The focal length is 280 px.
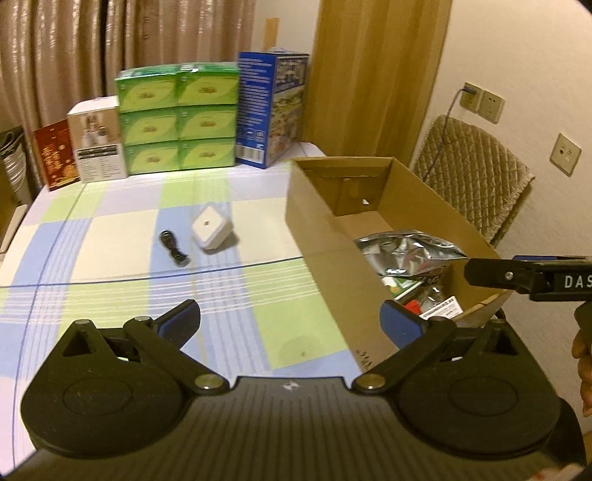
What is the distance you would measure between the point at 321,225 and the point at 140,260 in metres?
0.29

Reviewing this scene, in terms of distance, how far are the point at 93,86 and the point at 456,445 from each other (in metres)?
1.64

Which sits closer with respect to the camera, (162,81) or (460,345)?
(460,345)

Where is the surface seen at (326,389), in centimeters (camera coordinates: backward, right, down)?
(-5.8, 0.9, 3.6)

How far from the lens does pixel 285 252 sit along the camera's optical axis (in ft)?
1.48

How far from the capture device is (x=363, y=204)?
549mm

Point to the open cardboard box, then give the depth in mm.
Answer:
(325, 236), 348 mm

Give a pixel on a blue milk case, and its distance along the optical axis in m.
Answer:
(271,108), 0.558 m

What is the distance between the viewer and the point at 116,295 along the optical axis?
13.24 inches

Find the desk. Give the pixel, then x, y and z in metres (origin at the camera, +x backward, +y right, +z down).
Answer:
[121,236], at (-0.423, -0.299, 0.003)

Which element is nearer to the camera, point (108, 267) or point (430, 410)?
point (430, 410)

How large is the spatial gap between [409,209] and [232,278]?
0.33 m

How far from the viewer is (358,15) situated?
0.58 m

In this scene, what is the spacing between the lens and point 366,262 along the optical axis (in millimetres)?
264

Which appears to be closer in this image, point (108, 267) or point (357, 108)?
point (108, 267)

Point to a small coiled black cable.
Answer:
(173, 249)

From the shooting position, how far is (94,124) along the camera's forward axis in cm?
44.9

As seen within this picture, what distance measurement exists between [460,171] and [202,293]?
81.1cm

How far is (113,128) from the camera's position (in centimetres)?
47.3

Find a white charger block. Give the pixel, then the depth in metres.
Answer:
(211, 230), 0.413 metres

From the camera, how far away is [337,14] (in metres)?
0.57

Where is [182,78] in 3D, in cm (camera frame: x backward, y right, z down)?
(-46.1, -21.7, -31.3)
